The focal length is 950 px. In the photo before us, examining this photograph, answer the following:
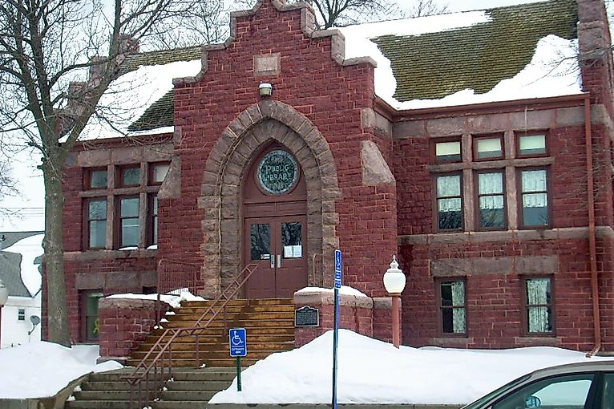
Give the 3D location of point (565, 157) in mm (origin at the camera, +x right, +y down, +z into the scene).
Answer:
(5911, -1072, 21684)

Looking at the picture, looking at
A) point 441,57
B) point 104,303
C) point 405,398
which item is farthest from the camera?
point 441,57

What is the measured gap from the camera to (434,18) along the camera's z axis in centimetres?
2748

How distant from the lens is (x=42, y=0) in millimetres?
22011

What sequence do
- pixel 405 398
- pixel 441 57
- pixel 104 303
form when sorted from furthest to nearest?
1. pixel 441 57
2. pixel 104 303
3. pixel 405 398

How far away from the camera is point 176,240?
22881 mm

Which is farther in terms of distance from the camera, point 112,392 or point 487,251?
point 487,251

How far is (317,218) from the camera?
21.7 m

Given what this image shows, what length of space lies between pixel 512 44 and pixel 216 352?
11.3 meters

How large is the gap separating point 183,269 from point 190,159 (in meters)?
2.65

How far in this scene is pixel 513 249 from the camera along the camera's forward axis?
2191cm

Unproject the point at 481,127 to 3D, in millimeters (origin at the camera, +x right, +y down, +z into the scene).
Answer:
(4116, -1826, 22390)

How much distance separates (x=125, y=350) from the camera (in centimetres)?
1952

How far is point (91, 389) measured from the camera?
18405mm

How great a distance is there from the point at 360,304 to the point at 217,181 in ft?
16.0

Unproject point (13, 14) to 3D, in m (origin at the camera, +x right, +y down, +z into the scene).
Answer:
(-6.56, -4.24, 21.22)

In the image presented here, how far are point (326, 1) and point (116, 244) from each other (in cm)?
1754

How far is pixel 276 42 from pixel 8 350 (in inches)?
362

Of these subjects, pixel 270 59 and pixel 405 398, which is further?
pixel 270 59

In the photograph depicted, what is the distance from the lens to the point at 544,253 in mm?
21640

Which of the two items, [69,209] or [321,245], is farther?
[69,209]

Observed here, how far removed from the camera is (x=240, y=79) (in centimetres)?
2261

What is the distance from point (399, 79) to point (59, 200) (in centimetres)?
911
